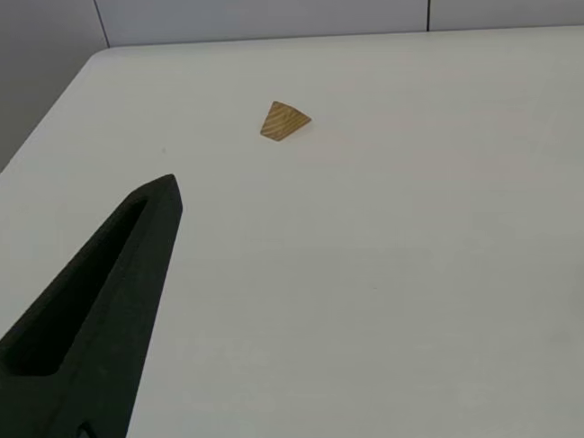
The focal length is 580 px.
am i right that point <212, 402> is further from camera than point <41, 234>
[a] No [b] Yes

[a]

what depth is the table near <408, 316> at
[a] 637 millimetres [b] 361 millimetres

[b]

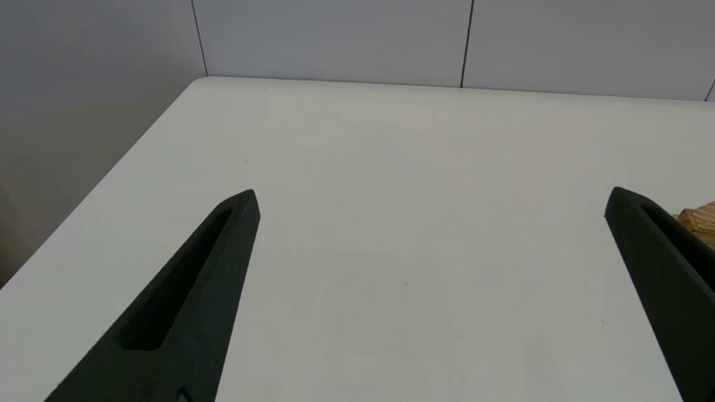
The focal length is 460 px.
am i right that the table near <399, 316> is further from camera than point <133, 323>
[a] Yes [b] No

[a]

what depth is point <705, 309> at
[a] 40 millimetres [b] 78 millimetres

[b]

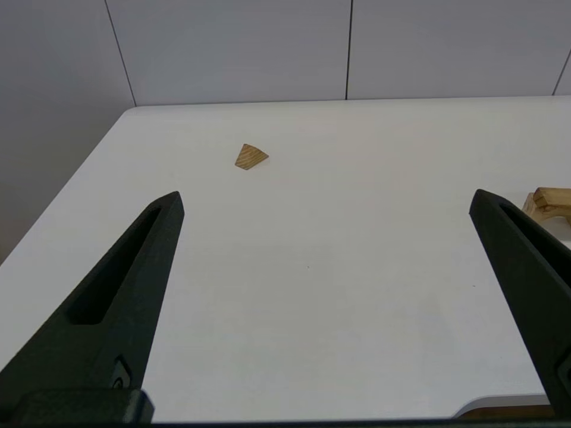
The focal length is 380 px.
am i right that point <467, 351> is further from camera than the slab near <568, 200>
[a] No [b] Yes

[a]

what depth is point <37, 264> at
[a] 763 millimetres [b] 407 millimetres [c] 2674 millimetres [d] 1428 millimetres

[b]

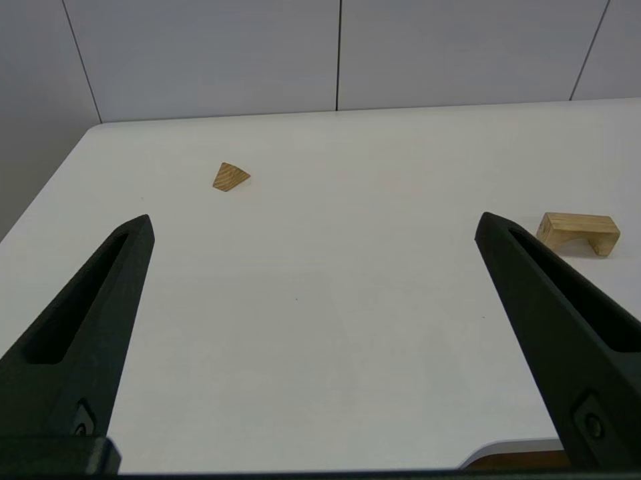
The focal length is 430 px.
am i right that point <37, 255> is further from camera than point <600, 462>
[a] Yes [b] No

[a]

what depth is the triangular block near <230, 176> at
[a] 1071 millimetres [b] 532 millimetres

[b]

